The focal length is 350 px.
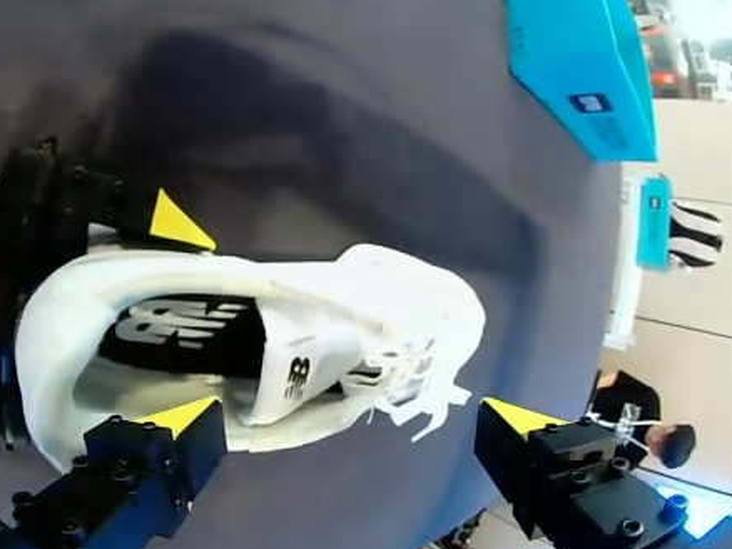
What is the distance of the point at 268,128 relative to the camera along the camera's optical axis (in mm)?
195

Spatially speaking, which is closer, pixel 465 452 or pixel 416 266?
pixel 416 266

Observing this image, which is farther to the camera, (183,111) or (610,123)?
(610,123)

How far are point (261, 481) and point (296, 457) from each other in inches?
1.32

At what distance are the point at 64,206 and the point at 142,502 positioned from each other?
0.387 ft

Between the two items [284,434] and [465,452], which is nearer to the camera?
[284,434]

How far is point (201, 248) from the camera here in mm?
154

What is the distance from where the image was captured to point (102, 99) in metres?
0.131

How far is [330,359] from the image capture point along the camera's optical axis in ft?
0.446

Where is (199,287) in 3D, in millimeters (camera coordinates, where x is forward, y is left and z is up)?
(106, 54, -4)

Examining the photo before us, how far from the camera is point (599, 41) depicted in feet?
0.807

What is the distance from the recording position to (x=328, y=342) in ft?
0.434

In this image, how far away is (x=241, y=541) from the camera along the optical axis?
216 millimetres

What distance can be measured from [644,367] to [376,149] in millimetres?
2131

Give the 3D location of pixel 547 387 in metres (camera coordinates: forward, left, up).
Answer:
(0.538, -0.320, -0.197)

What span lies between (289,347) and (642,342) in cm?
221.3

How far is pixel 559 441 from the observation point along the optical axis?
0.235 ft
